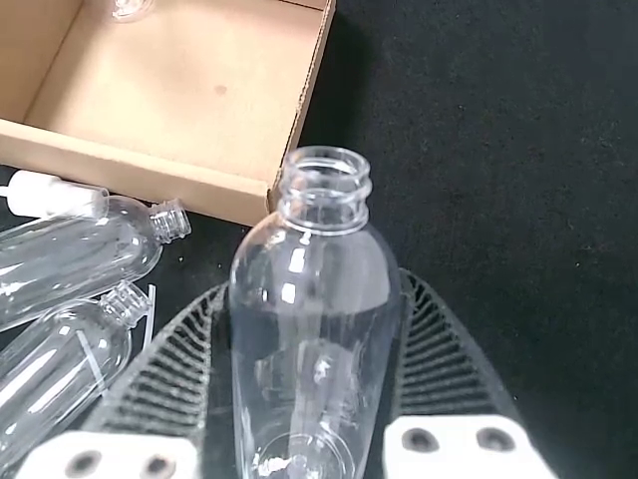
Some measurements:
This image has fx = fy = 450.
1. Please report the distance between the lens and the cardboard box at [199, 185].
Estimated at 19.3 cm.
2. Please report the distance between the lens and the spot at pixel [127, 341].
Estimated at 21.0 cm.
3. Please report the distance between the lens and the spot at pixel [513, 159].
Estimated at 25.4 cm.
